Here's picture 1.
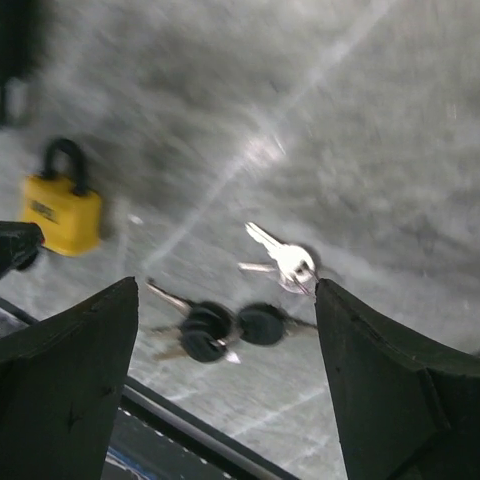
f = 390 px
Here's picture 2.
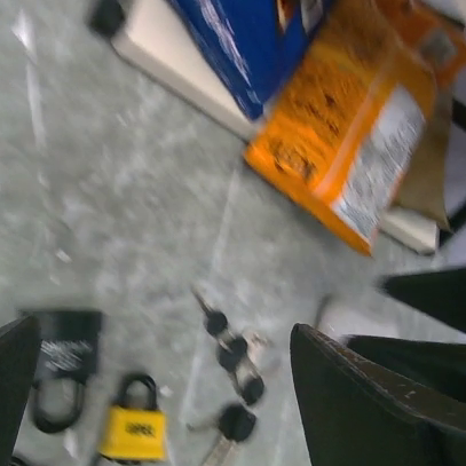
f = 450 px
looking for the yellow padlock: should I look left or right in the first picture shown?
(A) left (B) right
A

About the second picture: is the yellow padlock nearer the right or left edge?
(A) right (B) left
B

